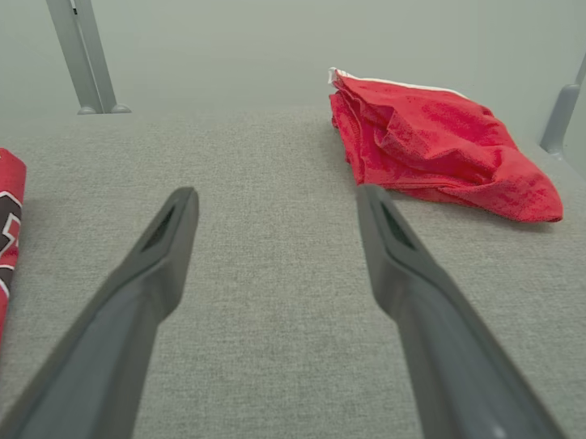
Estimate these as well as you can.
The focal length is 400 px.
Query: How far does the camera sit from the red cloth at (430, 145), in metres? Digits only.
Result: 0.287
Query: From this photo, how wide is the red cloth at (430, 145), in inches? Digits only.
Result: 5.9
